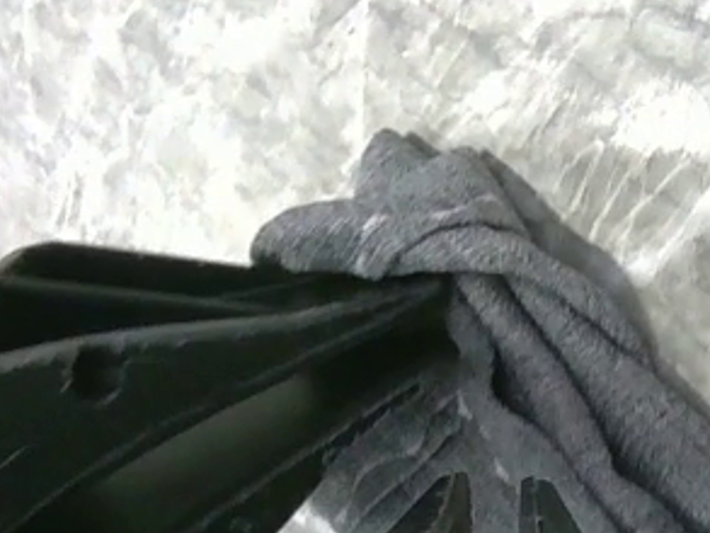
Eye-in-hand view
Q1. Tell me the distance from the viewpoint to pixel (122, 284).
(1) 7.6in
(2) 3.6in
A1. 1

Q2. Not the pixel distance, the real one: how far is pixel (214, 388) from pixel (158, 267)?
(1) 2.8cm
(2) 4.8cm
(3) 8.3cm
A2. 2

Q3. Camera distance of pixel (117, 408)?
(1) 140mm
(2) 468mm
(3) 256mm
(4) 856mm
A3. 1

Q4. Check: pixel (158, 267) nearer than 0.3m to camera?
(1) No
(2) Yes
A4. 2

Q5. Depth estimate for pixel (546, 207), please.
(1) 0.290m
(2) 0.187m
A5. 2

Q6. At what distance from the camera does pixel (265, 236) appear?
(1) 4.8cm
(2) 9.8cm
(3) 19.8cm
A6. 3

